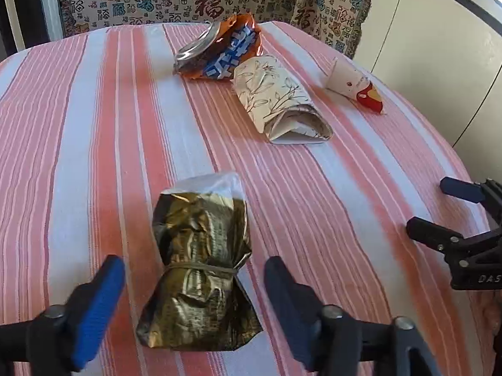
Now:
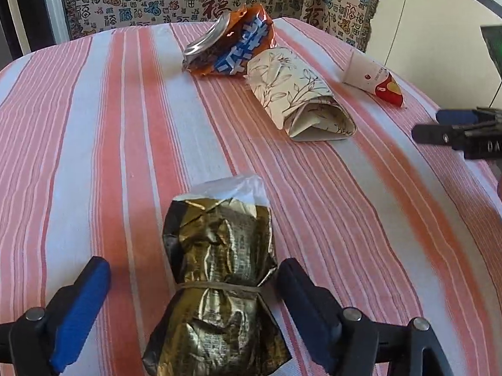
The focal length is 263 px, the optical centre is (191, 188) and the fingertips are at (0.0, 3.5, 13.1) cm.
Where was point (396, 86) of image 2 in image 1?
[377, 94]
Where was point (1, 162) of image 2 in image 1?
[2, 157]
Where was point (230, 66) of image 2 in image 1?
[218, 71]
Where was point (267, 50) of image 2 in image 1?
[254, 57]
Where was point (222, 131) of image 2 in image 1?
[207, 133]
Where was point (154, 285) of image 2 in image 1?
[145, 266]
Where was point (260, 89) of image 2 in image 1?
[244, 95]
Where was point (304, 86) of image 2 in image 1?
[285, 94]
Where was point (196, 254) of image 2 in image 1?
[180, 240]
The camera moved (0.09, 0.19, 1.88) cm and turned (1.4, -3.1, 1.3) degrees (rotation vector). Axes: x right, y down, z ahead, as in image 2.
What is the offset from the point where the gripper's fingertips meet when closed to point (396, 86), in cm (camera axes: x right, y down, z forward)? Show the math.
Match in image 1: (377, 94)
Lens distortion: too large to triangulate
Depth by eye ≈ 19.5 cm
Right of the camera ≈ 21.2 cm
Down from the camera ≈ -10.5 cm
From the fingertips = (right, down, depth) - fingertips = (21.2, -10.5, 19.5) - (0.0, 3.5, 13.1) = (21.2, -14.0, 6.4) cm
Would the fingertips close on that exact spot? no
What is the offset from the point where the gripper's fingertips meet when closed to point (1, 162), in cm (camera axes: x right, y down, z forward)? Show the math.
Match in image 1: (2, 157)
Lens distortion: large, but it mostly cancels out here
Corrected for the turn = (2, 157) rotated by (-1.4, 3.1, -1.3) degrees = (23, 168)
Parallax in x = 23 - 1 = 22 px
Pixels from centre = 23 - 191 = -168 px
Depth = (focal length · move right - pixels from centre · move ahead) / parallax = (263 · 0.09 - (-168) · 1.88) / 22 = (23.67 - (-315.84)) / 22 = 339.51 / 22 = 15.4 cm
Right of the camera ≈ -13.7 cm
Down from the camera ≈ -1.9 cm
From the fingertips = (right, down, depth) - fingertips = (-13.7, -1.9, 15.4) - (0.0, 3.5, 13.1) = (-13.7, -5.4, 2.3) cm
Would the fingertips close on that exact spot? no
